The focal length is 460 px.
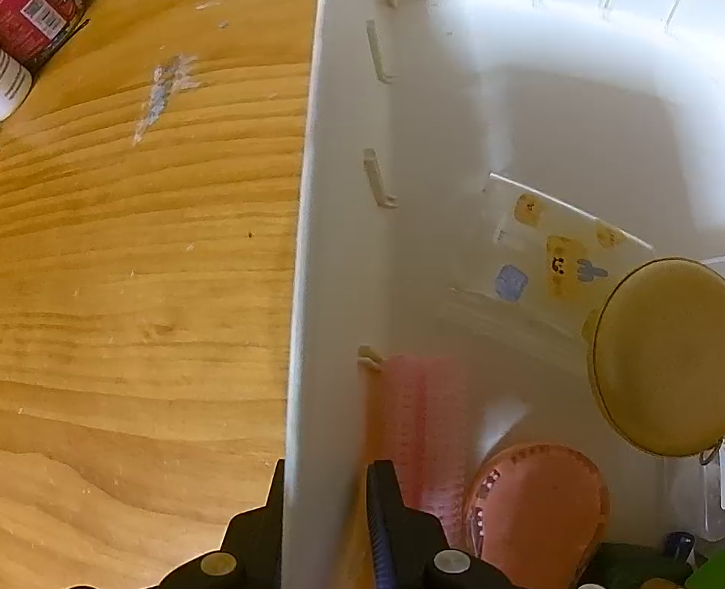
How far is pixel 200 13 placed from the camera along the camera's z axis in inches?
9.54

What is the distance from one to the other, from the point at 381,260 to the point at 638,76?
0.547 ft

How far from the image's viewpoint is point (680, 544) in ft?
0.418

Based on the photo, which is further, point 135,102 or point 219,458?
point 135,102

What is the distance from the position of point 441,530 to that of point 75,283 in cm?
21.7

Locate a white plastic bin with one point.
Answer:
(309,277)

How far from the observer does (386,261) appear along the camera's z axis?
165 millimetres

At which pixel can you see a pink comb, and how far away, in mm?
(421, 426), 142 mm

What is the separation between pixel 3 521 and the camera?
0.604ft

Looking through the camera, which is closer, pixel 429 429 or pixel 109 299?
pixel 429 429

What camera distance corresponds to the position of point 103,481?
0.184 m

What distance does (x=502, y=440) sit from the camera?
14.7 cm

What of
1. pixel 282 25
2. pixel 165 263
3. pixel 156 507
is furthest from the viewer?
pixel 282 25

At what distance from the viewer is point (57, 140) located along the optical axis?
0.772 ft

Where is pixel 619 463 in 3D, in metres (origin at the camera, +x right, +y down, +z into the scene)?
(0.095, 0.057, 0.139)

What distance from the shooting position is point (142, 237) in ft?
0.687

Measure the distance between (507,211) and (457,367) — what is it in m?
0.062

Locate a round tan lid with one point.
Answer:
(672, 355)

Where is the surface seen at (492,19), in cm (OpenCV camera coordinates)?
(6.5, -13.8, 19.0)

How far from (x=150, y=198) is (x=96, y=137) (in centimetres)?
7.0

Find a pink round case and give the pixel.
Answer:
(545,513)
